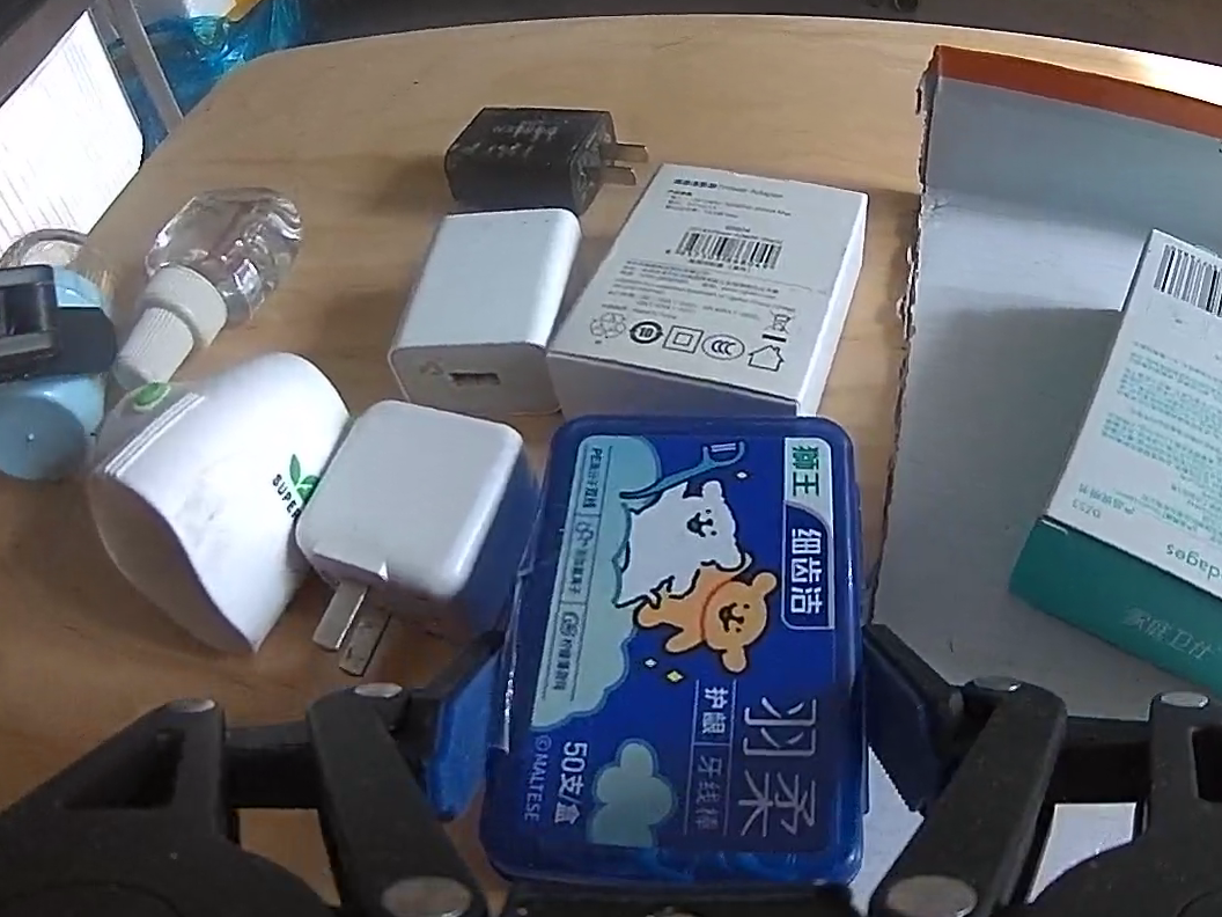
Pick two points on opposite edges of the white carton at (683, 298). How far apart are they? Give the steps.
True size ≈ 5.9 cm
Edge pixels: (588, 284), (845, 322)
Apparent size = √((845 - 588)² + (322 - 284)²) = 260 px
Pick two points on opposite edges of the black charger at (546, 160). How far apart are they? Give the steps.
True size ≈ 5.8 cm
Edge pixels: (444, 156), (632, 164)
Apparent size = √((632 - 444)² + (164 - 156)²) = 188 px
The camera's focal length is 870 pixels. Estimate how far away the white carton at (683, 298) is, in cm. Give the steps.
Depth = focal length × true size / apparent size = 870 × 5.9 / 260 = 19.7 cm
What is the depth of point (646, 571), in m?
0.13
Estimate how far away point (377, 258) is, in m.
0.25
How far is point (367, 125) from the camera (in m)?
0.31
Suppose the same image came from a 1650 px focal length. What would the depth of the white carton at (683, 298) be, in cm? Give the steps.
Depth = focal length × true size / apparent size = 1650 × 5.9 / 260 = 37.4 cm
